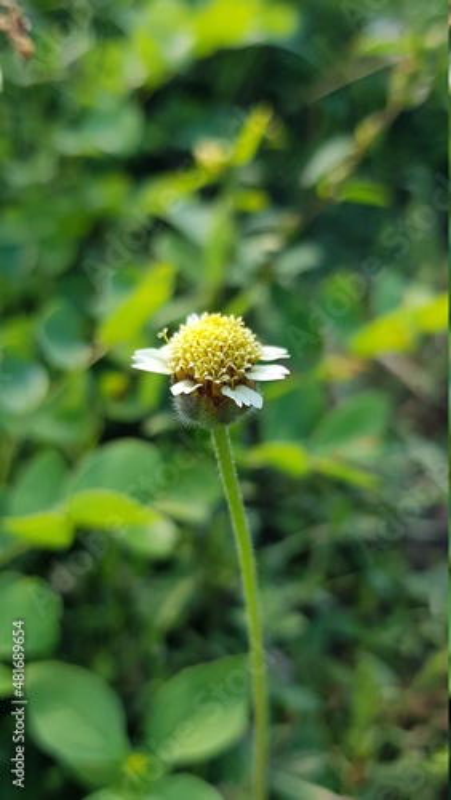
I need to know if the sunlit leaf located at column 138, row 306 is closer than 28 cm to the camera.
yes
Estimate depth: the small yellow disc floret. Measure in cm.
15.0
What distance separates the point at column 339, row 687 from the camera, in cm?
20.8
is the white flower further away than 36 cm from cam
no
